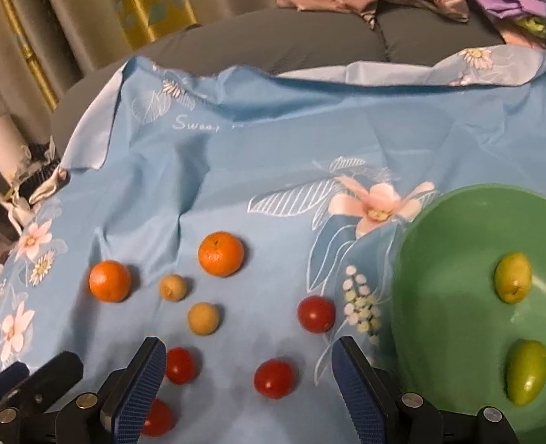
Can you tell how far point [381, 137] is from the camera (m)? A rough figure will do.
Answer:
approx. 0.38 meters
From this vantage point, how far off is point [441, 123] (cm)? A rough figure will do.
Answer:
approx. 39 centimeters
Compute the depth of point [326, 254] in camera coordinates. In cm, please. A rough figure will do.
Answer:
approx. 25 centimeters
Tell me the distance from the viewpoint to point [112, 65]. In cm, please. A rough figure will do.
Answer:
approx. 57 centimeters
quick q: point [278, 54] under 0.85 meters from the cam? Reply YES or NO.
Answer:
YES
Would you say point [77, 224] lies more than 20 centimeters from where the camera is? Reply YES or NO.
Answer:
YES
